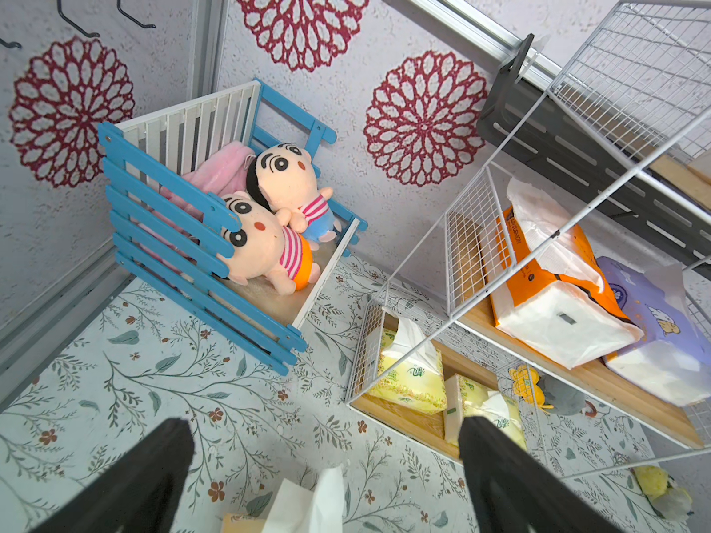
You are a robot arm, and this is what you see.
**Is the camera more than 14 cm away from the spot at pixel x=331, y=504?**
yes

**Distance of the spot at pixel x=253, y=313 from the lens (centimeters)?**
37.0 cm

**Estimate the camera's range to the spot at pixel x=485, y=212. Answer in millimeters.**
353 mm

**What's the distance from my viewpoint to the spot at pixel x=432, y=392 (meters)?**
0.461 m

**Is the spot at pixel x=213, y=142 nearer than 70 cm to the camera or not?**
yes

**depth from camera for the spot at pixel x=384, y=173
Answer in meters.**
0.598 m

